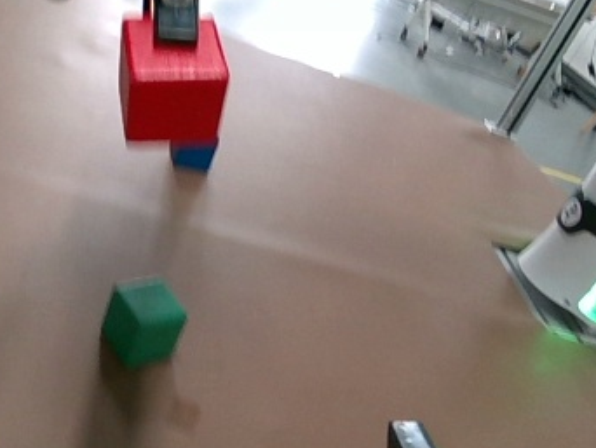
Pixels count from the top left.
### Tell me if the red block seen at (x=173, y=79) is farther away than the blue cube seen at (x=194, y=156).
no

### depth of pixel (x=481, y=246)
107 cm

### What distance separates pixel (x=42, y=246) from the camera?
66 cm

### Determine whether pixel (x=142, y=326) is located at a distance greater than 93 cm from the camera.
no

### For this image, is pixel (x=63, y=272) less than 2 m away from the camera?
yes

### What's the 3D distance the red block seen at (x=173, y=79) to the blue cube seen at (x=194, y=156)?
58 cm

